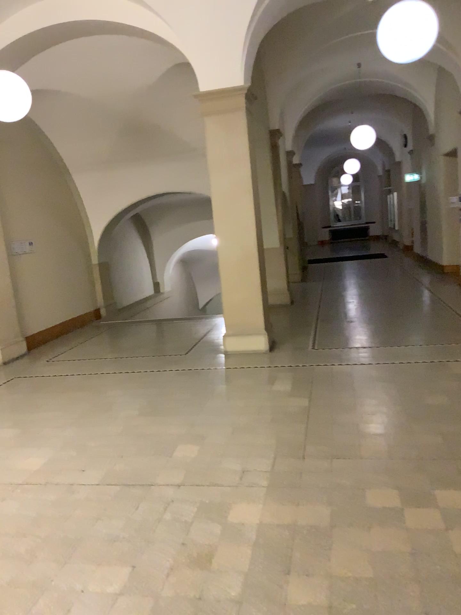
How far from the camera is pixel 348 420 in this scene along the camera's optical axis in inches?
163

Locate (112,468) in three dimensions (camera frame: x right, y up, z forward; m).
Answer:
(-0.85, -1.22, 3.70)

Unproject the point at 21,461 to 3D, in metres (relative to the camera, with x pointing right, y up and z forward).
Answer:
(-1.63, -1.26, 3.99)

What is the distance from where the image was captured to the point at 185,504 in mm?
3139

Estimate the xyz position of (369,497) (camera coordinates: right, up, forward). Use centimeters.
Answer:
(84, -117, 303)

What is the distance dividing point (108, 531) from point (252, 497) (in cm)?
87

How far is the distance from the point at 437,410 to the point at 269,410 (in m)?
1.40

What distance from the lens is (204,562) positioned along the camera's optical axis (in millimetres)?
2600

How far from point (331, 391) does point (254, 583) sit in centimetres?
258

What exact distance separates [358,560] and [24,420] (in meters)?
3.51

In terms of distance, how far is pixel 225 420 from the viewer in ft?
14.5

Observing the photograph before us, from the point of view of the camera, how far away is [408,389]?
4680 mm

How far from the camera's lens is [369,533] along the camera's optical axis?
2693mm

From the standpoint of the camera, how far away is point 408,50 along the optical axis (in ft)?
14.2

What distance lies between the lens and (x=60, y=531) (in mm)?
2992

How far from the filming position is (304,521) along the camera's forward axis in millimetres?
2854
